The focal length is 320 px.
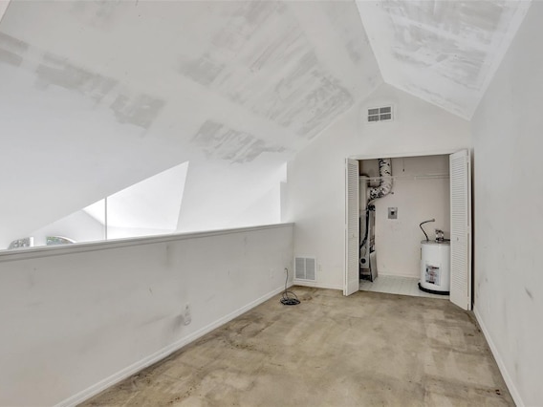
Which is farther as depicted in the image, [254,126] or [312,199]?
[312,199]

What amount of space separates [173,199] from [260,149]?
4.92ft

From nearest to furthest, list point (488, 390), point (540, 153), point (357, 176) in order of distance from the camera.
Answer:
point (540, 153) → point (488, 390) → point (357, 176)

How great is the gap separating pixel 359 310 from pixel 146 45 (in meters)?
3.60

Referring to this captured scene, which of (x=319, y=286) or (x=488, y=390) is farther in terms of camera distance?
(x=319, y=286)

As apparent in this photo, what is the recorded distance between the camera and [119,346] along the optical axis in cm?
243

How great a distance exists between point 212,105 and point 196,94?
271 millimetres

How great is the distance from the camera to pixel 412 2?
2.31 m

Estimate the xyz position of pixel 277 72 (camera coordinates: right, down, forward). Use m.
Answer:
(0.07, -1.34, 3.22)

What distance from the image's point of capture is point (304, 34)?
2.92 meters

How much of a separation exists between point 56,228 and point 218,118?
589 cm

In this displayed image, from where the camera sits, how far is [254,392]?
7.40 ft

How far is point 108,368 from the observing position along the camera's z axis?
7.71ft

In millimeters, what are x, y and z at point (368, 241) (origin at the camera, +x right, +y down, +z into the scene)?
(1682, 653, 5377)

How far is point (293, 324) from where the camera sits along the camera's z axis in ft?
11.6

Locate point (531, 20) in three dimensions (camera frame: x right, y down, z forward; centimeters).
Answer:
(150, -105, 175)

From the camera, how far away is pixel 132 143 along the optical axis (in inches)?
123

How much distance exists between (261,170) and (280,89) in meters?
1.98

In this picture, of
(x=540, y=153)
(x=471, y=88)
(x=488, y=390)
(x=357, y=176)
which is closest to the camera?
(x=540, y=153)

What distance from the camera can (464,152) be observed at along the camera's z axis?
395 centimetres

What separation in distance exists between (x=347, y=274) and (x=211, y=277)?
214 centimetres

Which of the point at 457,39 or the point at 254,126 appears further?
the point at 254,126

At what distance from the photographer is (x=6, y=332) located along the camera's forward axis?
1830mm
